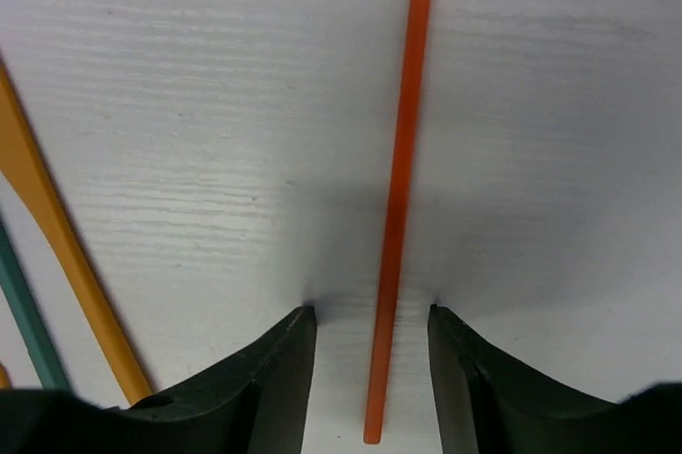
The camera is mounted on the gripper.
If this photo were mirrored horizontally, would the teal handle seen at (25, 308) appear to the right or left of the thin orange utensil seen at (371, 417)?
right

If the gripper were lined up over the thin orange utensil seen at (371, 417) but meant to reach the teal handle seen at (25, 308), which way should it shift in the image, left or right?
left

